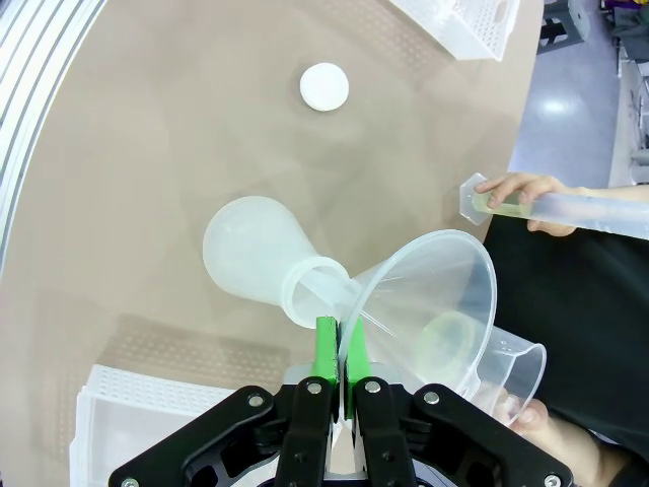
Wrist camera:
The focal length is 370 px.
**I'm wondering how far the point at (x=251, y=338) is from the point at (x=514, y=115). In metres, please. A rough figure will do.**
0.53

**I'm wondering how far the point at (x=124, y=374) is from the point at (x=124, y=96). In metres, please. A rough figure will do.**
0.28

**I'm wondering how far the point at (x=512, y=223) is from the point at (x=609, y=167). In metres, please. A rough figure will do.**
2.94

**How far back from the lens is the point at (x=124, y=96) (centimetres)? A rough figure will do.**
29

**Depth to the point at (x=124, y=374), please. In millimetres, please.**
328

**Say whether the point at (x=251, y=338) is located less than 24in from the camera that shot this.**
yes

